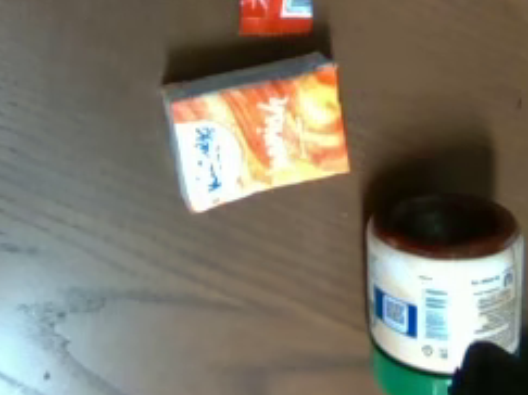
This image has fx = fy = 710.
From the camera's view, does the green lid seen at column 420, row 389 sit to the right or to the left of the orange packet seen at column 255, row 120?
right
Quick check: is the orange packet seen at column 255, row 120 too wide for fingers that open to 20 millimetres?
yes
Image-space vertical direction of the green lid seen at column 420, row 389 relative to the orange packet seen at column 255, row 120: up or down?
down
